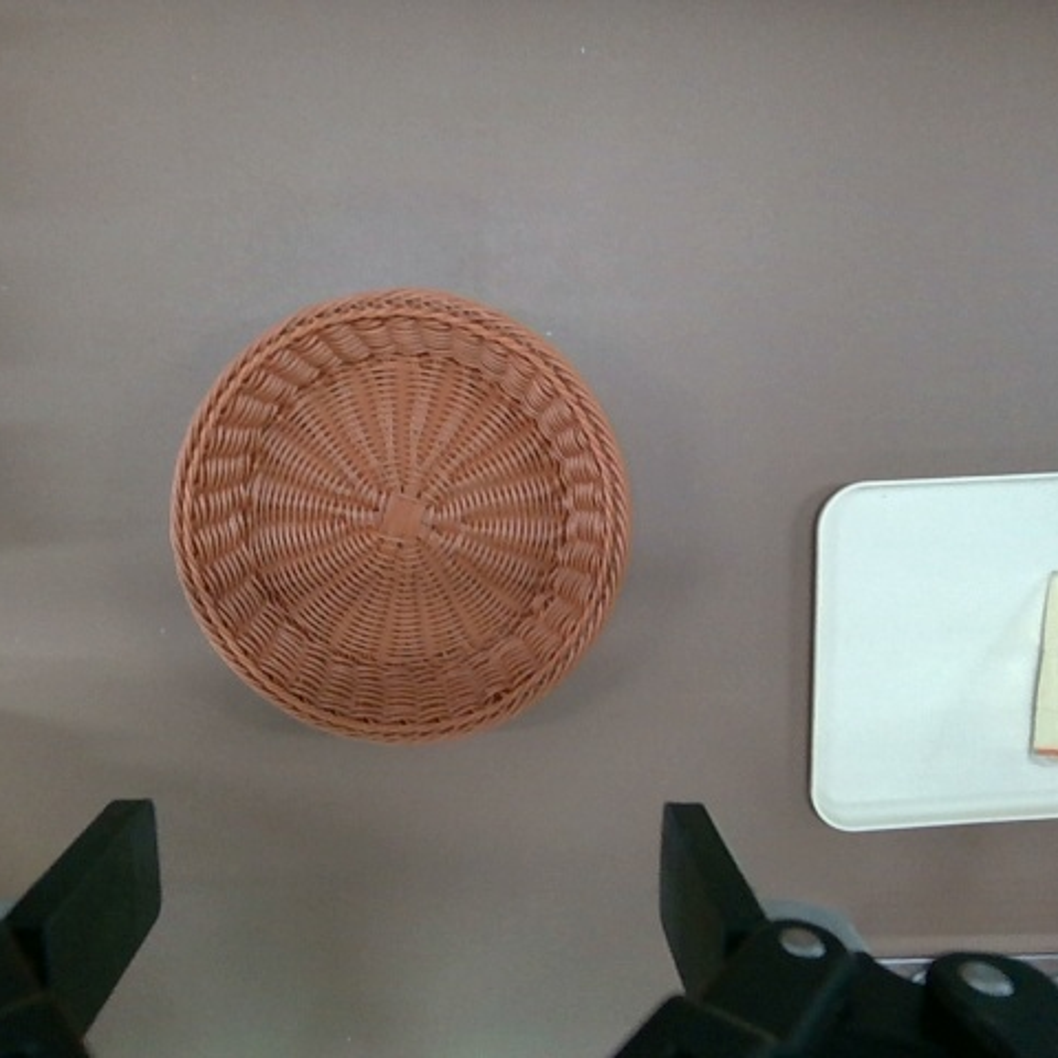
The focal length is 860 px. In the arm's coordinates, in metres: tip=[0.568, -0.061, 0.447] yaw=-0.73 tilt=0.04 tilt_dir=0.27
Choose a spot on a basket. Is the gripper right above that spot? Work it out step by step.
Basket: pixel (402, 521)
Where the gripper would land: (446, 532)
Error right in the picture ≈ -0.030 m
Error up in the picture ≈ 0.008 m
Picture right, in the arm's axes = (cos(yaw), sin(yaw)) = (cos(-0.73), sin(-0.73)) = (0.745, -0.667)
Picture up, in the arm's axes = (-sin(yaw), cos(yaw)) = (0.667, 0.745)
Move = error right × picture right + error up × picture up = -0.030 × (0.745, -0.667) + 0.008 × (0.667, 0.745) = (-0.017, 0.026) m
New position = tip + move = (0.568, -0.061) + (-0.017, 0.026) = (0.551, -0.035) m
Length of the move = √((-0.017)² + 0.026²) = 0.031 m
Lined up (within 0.02 m)? 0.031 ≥ 0.02, so no
